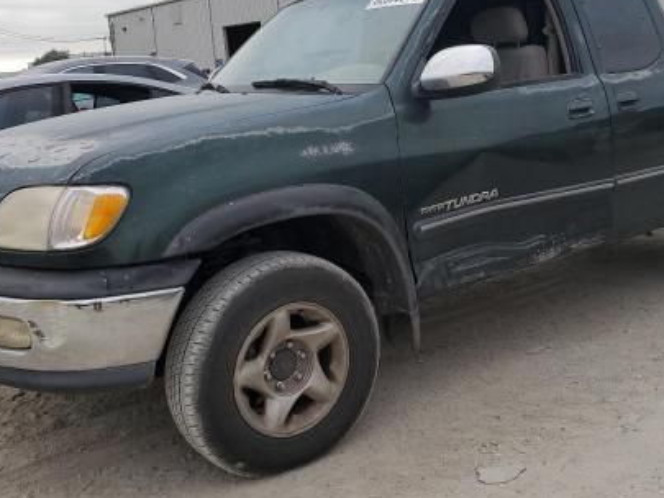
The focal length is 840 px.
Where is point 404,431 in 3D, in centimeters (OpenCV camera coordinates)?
(30, 75, 351)

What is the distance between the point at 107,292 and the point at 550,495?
1646 mm

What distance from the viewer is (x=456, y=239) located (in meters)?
3.57

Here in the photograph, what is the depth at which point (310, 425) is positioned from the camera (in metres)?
3.20

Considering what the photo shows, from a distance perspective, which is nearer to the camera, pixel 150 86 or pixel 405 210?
pixel 405 210

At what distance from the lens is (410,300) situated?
11.1ft

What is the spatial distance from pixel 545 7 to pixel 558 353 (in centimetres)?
176

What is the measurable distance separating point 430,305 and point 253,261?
2237mm

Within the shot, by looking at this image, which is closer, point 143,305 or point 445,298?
point 143,305

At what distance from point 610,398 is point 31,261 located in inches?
95.4

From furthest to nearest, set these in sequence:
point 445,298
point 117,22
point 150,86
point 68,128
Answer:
point 117,22 > point 150,86 > point 445,298 > point 68,128

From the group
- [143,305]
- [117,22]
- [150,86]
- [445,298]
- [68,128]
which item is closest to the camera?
[143,305]

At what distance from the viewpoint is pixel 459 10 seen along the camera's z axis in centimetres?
389

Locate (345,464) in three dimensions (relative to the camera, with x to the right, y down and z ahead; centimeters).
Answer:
(5, 82, 326)

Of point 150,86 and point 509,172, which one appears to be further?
point 150,86

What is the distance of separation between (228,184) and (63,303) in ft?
2.18

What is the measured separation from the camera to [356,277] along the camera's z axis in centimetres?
359

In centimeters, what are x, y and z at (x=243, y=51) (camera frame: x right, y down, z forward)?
(-47, -105, 446)

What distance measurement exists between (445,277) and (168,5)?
3678cm

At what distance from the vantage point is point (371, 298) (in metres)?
3.57

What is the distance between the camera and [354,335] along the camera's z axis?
324 centimetres

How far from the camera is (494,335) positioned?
4545 millimetres

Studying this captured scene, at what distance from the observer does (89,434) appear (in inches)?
145
